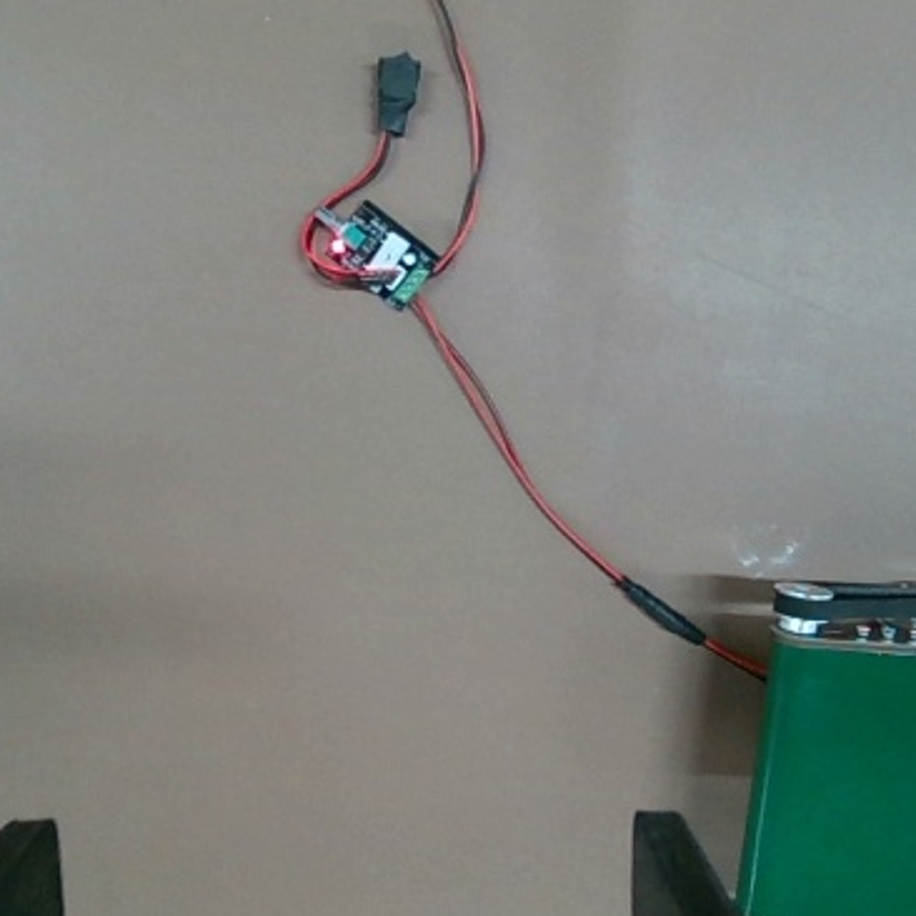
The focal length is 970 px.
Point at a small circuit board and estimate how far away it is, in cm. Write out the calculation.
Position in the image: (374, 246)
Endpoints: (343, 223), (420, 286)
Apparent size = √((420 − 343)² + (286 − 223)²) = 99 px
Physical size ≈ 5.0 cm
Distance from the camera = focal length × physical size / apparent size = 970 × 5.0 / 99 = 49.0 cm
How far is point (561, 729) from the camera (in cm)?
54.7
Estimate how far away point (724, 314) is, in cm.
52.4
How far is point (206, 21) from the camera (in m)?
0.483
